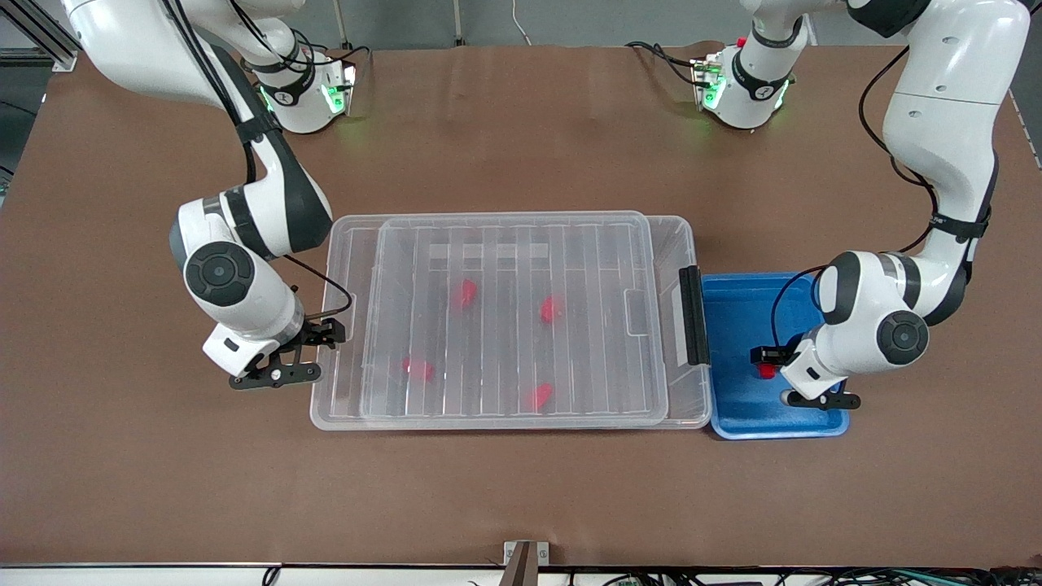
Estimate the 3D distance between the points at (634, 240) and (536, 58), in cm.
65.9
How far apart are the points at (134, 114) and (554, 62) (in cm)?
107.2
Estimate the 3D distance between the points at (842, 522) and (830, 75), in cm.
107.4
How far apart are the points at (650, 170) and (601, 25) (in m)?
1.585
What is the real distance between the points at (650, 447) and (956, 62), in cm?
75.3
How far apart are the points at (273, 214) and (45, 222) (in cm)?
100.4
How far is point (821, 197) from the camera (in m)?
1.225
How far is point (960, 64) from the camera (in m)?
0.609
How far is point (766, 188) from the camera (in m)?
1.232
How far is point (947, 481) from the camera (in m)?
0.998
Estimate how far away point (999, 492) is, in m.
0.992
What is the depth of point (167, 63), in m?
0.587
